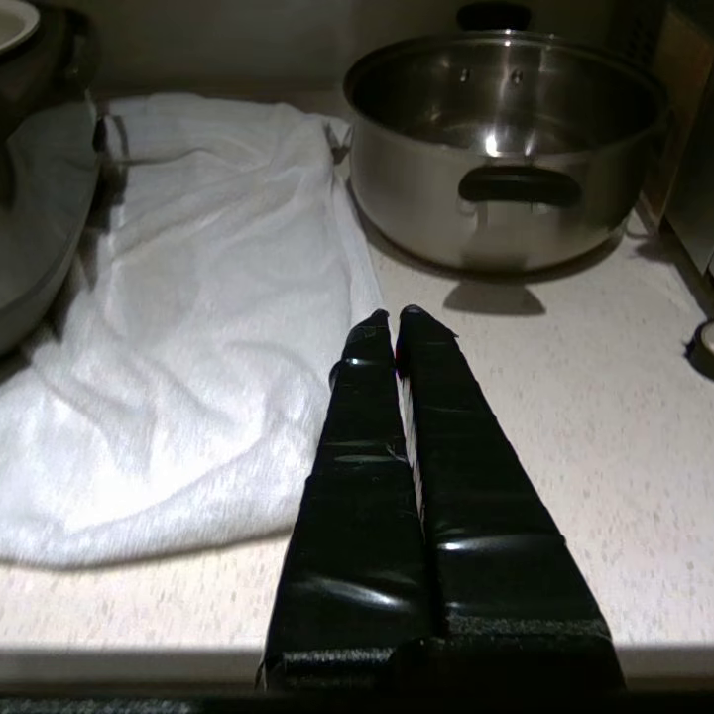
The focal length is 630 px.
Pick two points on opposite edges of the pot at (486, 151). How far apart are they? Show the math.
True size ≈ 22.3 cm
Edge pixels: (351, 151), (653, 151)
Size in the image = 653 − 351 = 302 px
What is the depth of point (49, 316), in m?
0.459
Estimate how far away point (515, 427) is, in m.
0.404
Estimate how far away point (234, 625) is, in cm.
31.8
